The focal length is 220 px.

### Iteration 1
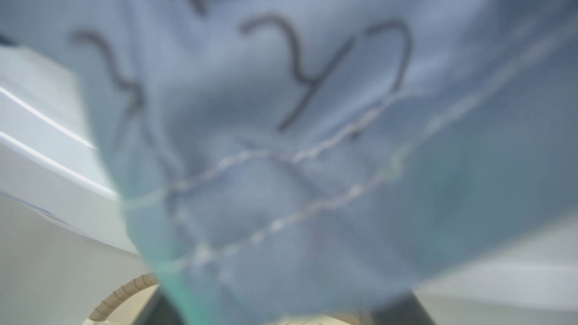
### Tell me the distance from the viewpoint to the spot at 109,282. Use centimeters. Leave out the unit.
29.3

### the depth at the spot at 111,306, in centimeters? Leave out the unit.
17.2

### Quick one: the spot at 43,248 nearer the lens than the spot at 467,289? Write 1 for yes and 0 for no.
0


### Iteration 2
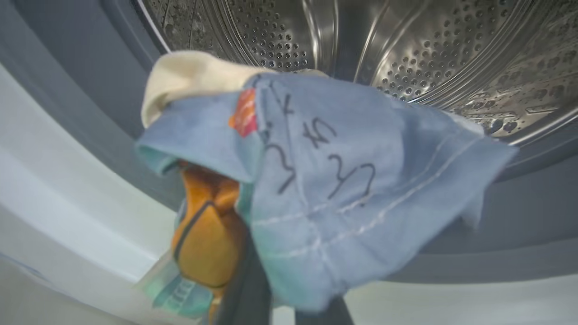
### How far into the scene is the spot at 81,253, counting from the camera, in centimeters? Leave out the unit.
14.6

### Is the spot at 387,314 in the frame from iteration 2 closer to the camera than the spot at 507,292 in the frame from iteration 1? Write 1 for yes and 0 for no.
0

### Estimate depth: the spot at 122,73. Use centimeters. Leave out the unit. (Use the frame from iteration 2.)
12.7

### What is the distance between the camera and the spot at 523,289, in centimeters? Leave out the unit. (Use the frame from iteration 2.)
11.2

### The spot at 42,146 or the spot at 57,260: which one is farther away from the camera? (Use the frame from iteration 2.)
spot at 57,260

